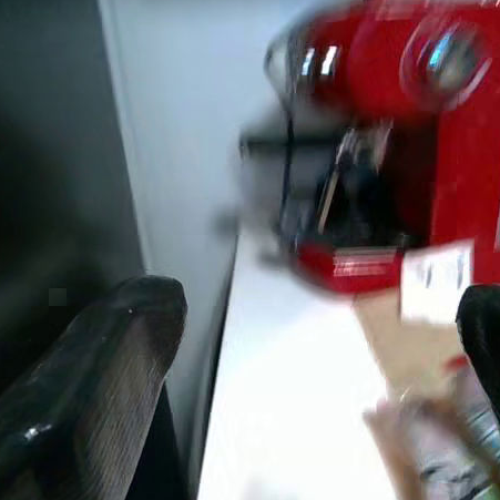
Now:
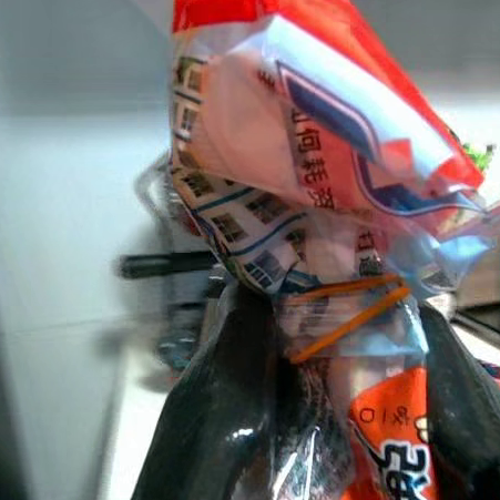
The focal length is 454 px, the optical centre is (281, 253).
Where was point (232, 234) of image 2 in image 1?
moved
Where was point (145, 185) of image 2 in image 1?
[271, 60]
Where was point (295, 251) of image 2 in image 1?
moved
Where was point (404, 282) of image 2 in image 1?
moved
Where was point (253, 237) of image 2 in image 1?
moved
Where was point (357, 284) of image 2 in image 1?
moved
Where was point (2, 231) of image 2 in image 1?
[140, 103]
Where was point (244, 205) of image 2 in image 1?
moved
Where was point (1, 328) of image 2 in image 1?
[138, 194]
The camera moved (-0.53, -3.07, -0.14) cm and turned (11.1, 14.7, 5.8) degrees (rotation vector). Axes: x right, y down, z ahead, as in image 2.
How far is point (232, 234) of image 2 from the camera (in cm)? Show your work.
Match in image 1: it moved, so can't triangulate
Depth ≈ 6.9 cm
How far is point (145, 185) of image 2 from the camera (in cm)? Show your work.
Match in image 1: (271, 60)
Lens distortion: small
Without the rotation = (271, 60) rotated by (-11.1, -14.7, -5.8) degrees = (140, 159)
Parallax in y = 159 - 185 = -26 px
Pixels from centre = 159 - 253 = -94 px
Depth = (focal length · move down - pixels from centre · move ahead) / parallax = (454 · (-3.07) - (-94) · (-0.14)) / (-26) = (-1393.78 - 13.16) / (-26) = -1406.94 / (-26) = 54.1 cm
